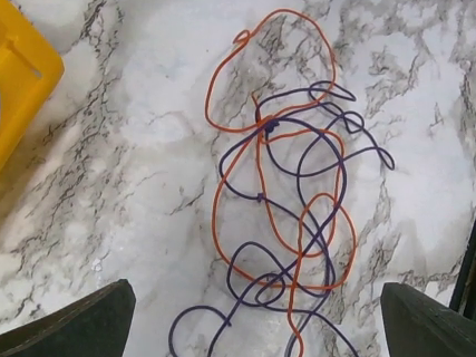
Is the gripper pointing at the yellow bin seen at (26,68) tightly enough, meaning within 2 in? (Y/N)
N

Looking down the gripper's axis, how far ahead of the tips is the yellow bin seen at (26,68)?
Approximately 4.4 in

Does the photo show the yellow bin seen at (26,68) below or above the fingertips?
Above

